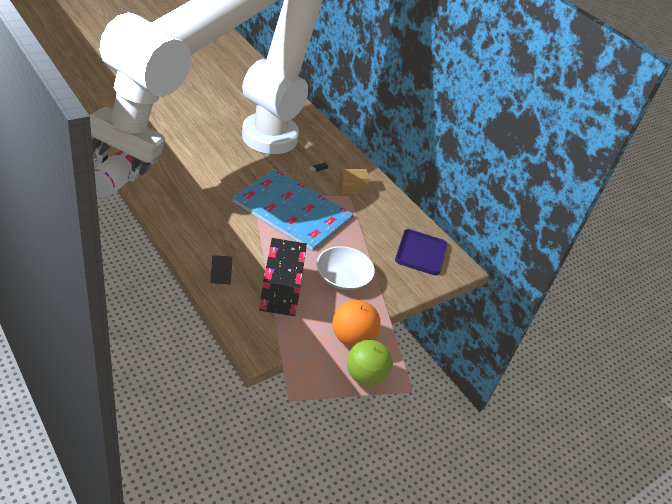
**Question:** Tell me how far into the scene the tray @ (421, 252) sits, measured from the camera. In metres, please. Answer in JSON.
**Answer:** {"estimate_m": 1.43}

**Question:** Which one is farther, camera-wise: the spot at (266, 185) or the can @ (112, 174)? Answer in JSON.
**Answer:** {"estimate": "spot at (266, 185)"}

**Question:** What's the camera's distance to the bowl @ (345, 267)? In metres, please. Answer in JSON.
**Answer:** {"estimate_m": 1.35}

**Question:** The spot at (467, 199) nearer to the lens than the box @ (283, 277)? Answer in JSON.
**Answer:** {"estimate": false}

**Question:** I need to know which is nearer the camera, the spot at (406, 326) or the spot at (420, 256). Answer in JSON.
**Answer:** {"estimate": "spot at (420, 256)"}

**Question:** camera to the spot at (443, 252) distance pls
In metres, please. Answer in JSON.
**Answer:** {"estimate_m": 1.44}

**Question:** Let me know the depth of the spot at (268, 86). In metres, please. Answer in JSON.
**Answer:** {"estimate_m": 1.50}

